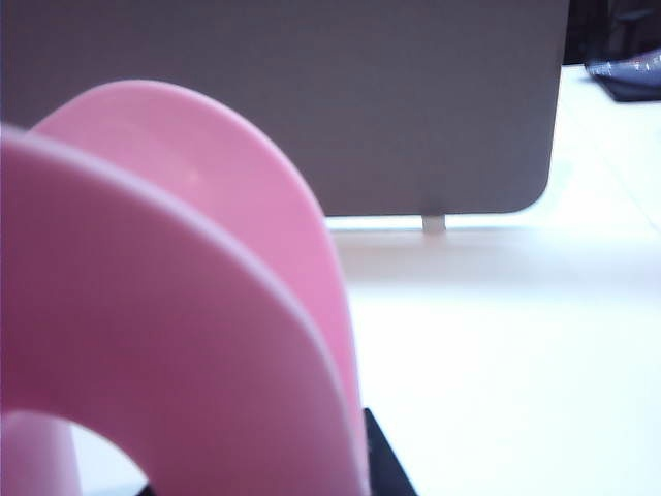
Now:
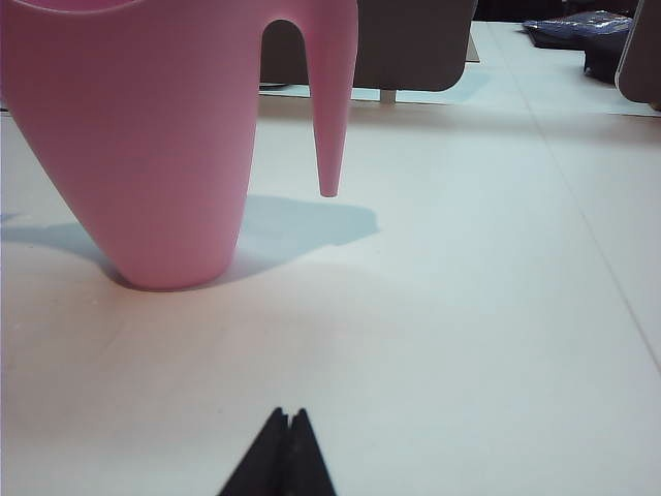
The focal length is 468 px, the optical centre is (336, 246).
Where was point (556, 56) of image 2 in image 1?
[654, 117]
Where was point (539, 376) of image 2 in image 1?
out of view
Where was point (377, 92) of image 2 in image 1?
[418, 219]
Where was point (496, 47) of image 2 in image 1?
[565, 111]
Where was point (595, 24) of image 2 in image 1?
out of view
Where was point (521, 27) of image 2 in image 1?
[585, 73]
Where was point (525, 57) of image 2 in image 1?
[609, 122]
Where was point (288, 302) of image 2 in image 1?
out of view
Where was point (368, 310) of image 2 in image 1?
out of view
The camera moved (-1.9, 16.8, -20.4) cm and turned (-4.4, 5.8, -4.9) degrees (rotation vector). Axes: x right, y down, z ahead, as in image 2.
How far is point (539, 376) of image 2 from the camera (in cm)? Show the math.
Same point in image 1: out of view, so can't triangulate
Estimated depth ≈ 27.8 cm
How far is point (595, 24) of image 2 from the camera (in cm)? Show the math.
Same point in image 1: out of view, so can't triangulate
Estimated depth ≈ 101.4 cm
